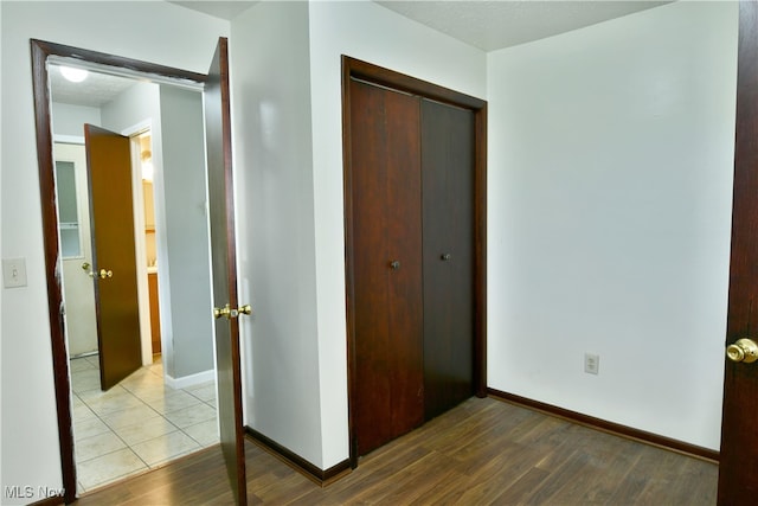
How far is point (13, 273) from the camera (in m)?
1.930
